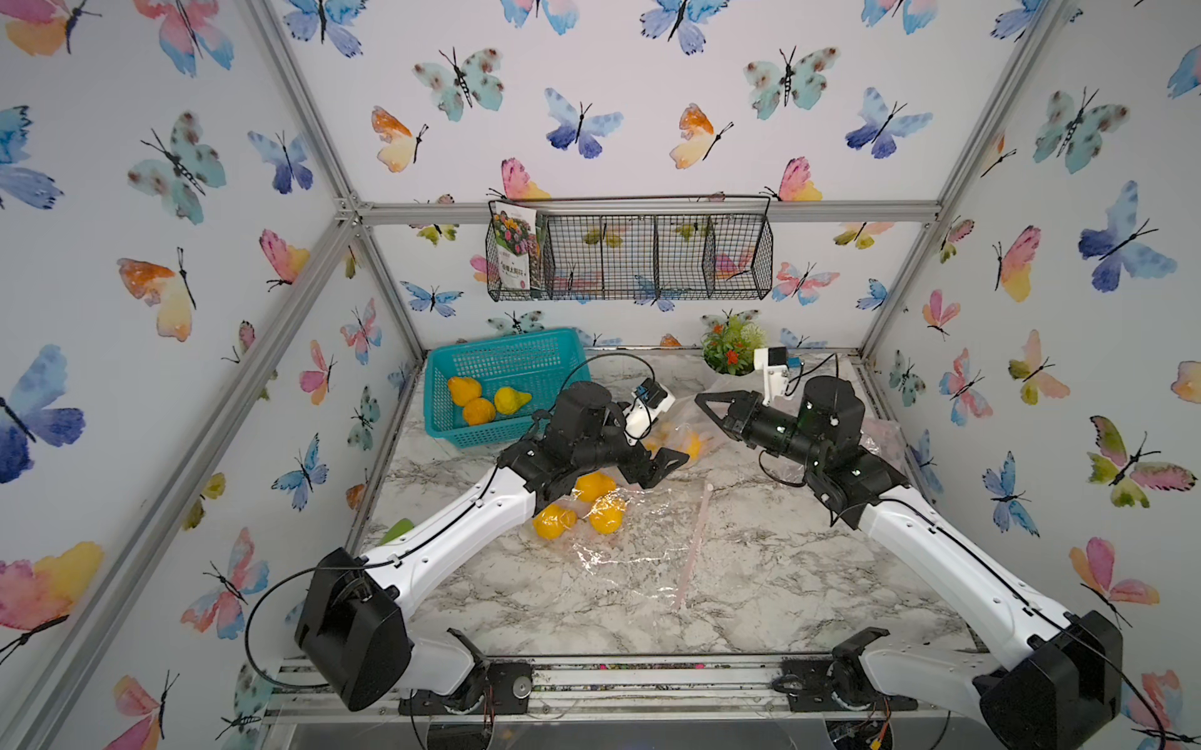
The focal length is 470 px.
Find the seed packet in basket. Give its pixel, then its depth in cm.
(514, 237), 90.7 cm
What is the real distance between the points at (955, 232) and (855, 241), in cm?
18.0
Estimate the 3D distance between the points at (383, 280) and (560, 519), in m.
0.670
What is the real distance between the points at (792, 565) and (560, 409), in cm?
58.4
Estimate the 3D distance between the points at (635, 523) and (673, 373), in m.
0.416
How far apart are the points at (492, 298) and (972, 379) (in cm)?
94.2
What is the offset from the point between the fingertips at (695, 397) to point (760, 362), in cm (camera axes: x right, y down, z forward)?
8.6, -4.9, -4.4
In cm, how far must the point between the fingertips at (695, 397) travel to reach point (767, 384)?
10.9
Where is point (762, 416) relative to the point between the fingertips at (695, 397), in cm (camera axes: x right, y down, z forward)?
7.8, 2.6, -7.7
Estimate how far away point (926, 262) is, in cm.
102.1
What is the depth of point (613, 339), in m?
1.270
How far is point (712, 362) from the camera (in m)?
1.057
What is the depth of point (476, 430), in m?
0.987
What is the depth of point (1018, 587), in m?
0.439
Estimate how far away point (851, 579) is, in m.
0.866
